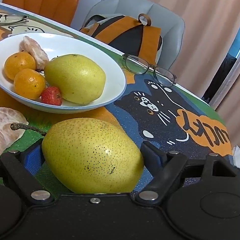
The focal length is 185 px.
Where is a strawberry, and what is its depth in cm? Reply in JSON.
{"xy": [52, 95], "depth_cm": 20.7}
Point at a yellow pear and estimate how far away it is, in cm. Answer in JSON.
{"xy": [92, 155], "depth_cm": 10.6}
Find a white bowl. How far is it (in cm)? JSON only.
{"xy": [114, 73], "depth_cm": 28.7}
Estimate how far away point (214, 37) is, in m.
1.16
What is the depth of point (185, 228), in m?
0.04
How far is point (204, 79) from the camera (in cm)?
132.2
